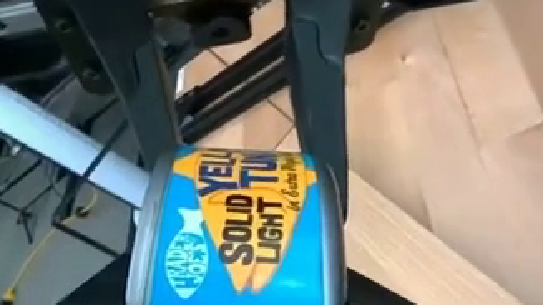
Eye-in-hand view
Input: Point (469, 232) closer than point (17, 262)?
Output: Yes
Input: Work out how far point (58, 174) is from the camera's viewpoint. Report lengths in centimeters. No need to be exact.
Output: 327
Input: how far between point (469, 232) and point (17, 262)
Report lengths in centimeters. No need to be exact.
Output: 319
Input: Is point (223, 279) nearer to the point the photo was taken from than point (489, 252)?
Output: Yes
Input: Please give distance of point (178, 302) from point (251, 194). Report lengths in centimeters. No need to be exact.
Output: 2
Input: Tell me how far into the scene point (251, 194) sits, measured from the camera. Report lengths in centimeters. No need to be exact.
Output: 9
